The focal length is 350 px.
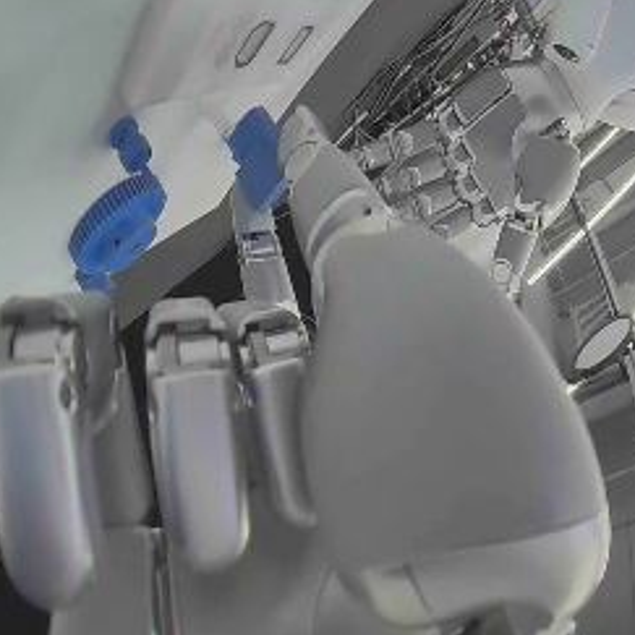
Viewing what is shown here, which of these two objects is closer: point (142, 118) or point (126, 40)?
point (126, 40)

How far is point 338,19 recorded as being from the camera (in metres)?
0.176

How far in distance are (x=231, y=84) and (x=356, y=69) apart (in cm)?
23.8

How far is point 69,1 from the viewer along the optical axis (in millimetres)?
62

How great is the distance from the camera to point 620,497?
205.5 cm

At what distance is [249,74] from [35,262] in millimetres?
132

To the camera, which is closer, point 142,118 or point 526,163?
point 142,118

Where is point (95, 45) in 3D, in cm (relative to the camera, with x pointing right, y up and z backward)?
(-6.9, 6.3, -8.1)

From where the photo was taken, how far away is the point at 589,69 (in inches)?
6.03

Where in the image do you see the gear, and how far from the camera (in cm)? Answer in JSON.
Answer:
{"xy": [116, 228], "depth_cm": 16.7}

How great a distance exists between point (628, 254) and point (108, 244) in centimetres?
491.2

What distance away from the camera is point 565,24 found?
0.431ft

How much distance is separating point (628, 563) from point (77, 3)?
10.737 feet

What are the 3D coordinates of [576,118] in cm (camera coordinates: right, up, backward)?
(17.7, 10.5, -18.3)

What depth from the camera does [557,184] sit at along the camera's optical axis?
0.173 m

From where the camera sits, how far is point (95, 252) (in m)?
0.166

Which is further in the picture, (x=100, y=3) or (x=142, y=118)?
(x=142, y=118)

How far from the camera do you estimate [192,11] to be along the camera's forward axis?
0.305ft
